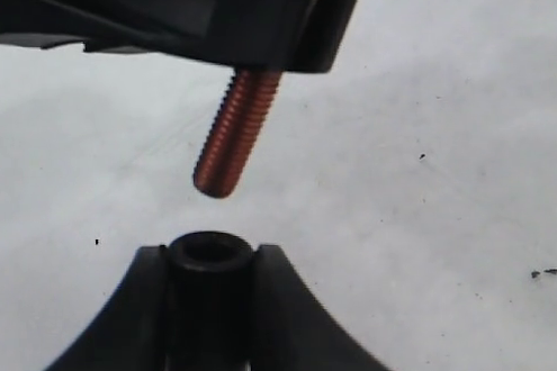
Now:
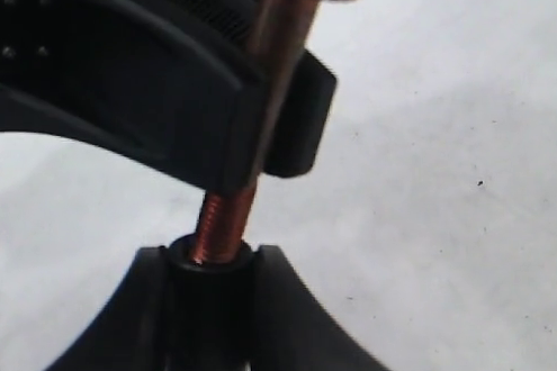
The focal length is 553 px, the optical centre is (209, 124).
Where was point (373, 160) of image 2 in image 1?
[321, 132]
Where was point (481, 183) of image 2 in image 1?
[422, 156]
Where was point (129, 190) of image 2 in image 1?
[76, 156]
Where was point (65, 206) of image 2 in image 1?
[7, 171]
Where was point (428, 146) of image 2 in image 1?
[375, 120]
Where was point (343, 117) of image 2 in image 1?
[295, 89]
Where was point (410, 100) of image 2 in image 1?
[360, 75]
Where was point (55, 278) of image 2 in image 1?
out of view
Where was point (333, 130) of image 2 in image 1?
[284, 102]
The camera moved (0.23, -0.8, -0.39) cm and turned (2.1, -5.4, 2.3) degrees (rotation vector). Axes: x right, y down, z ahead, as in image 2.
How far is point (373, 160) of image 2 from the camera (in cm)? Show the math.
Match in image 1: (321, 132)
Lens distortion: small
Without the rotation = (321, 132) rotated by (-2.1, 5.4, -2.3) degrees = (377, 147)
Parallax in y = 147 - 160 = -13 px
Pixels from centre = 147 - 124 = 23 px
Depth = (focal length * move down - pixels from centre * move ahead) / parallax = (553 * (-0.8) - 23 * (-0.39)) / (-13) = (-442.4 - (-8.97)) / (-13) = -433.43 / (-13) = 33.3 cm
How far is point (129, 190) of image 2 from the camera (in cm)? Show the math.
Match in image 1: (76, 156)
Lens distortion: small
Without the rotation = (76, 156) rotated by (-2.1, 5.4, -2.3) degrees = (132, 180)
Parallax in y = 180 - 190 = -10 px
Pixels from centre = 180 - 124 = 56 px
Depth = (focal length * move down - pixels from centre * move ahead) / parallax = (553 * (-0.8) - 56 * (-0.39)) / (-10) = (-442.4 - (-21.84)) / (-10) = -420.56 / (-10) = 42.1 cm
